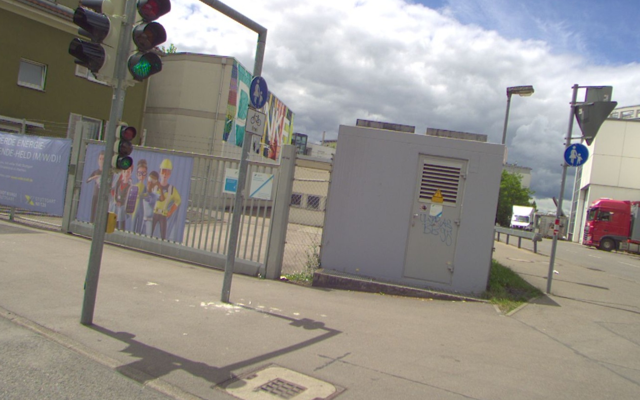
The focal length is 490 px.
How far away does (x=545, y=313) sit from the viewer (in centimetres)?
745

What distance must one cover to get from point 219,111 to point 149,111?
625cm

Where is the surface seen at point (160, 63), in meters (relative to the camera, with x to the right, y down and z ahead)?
(-1.54, -1.27, 4.74)

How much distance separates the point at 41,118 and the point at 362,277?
1613 cm

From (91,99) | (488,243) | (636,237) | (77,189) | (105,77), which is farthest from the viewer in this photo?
(636,237)

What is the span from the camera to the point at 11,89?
18.2m

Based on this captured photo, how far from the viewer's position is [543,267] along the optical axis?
42.8ft

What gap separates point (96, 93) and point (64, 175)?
36.4 feet

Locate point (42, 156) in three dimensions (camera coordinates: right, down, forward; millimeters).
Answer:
(-6272, -942, 11158)

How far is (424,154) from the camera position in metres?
8.79

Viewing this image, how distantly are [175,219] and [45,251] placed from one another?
7.48 feet

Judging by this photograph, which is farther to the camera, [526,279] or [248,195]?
[526,279]

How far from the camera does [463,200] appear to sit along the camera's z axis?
28.4ft

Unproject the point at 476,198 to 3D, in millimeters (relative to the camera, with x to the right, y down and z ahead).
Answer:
(2788, -30, 8605)

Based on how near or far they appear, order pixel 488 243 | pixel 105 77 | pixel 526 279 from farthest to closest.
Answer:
pixel 526 279 > pixel 488 243 > pixel 105 77

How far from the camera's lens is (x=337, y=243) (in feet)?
29.5

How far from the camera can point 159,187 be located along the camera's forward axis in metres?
9.89

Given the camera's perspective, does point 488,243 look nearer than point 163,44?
No

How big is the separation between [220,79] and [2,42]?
60.0 ft

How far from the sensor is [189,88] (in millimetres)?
35650

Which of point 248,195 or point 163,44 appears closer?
point 163,44

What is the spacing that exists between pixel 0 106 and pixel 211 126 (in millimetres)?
17935

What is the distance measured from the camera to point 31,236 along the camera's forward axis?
32.6ft
